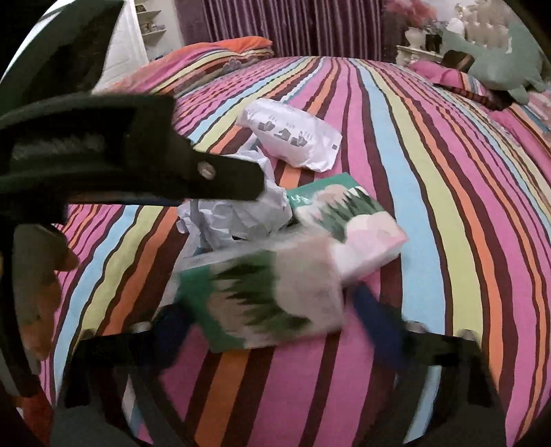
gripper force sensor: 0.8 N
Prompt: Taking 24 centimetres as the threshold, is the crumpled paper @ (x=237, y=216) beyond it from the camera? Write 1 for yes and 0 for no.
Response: 0

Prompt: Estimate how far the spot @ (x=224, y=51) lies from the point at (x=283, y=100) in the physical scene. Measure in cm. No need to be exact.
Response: 71

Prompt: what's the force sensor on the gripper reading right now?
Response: the gripper force sensor reads 0.8 N.

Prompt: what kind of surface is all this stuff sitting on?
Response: it's on a bed covered with a colorful striped sheet.

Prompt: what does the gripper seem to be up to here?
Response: picking up small packets

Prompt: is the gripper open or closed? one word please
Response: open

